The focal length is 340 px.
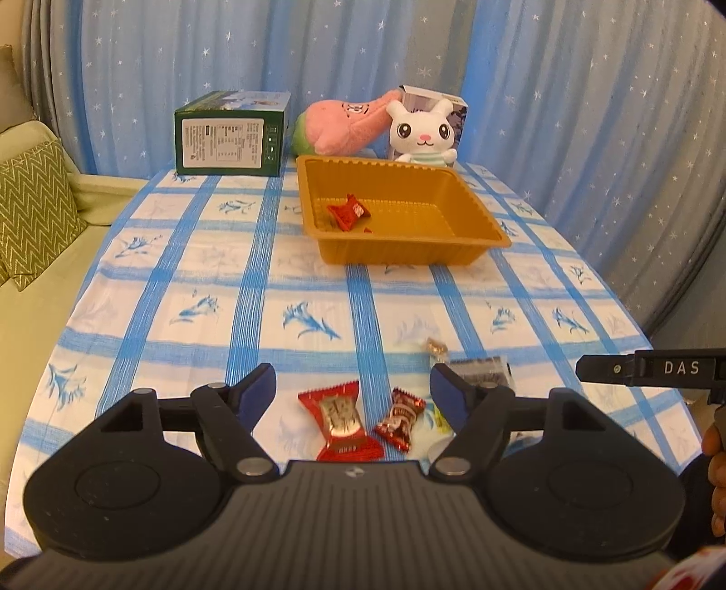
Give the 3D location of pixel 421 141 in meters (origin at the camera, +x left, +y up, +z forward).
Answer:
(-0.121, 0.262, 0.560)

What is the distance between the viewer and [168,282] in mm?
345

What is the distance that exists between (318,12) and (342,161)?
0.521 meters

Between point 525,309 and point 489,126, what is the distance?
0.634 metres

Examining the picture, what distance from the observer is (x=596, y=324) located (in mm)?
406

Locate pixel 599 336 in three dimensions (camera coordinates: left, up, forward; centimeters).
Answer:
(-34.9, -7.1, 38.4)

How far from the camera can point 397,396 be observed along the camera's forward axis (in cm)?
27.1

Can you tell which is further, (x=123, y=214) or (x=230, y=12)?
(x=230, y=12)

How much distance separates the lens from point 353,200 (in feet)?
1.558

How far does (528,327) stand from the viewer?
383mm

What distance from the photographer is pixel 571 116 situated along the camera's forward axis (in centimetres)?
70.4

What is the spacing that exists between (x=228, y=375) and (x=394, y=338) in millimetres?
166

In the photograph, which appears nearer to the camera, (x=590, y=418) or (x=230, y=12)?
(x=590, y=418)

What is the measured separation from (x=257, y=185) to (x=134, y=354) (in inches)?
14.56

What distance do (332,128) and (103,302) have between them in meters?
0.490

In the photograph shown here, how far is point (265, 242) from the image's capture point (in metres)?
0.431

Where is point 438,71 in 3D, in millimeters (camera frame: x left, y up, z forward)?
(-205, 522, 681)

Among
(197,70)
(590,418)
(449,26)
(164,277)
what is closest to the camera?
(590,418)

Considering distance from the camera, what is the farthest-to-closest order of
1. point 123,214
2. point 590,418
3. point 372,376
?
point 123,214 → point 372,376 → point 590,418

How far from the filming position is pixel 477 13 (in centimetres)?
61.3

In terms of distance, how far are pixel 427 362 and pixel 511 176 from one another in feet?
2.512

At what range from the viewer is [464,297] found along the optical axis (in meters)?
0.408

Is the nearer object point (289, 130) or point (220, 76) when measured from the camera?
point (289, 130)
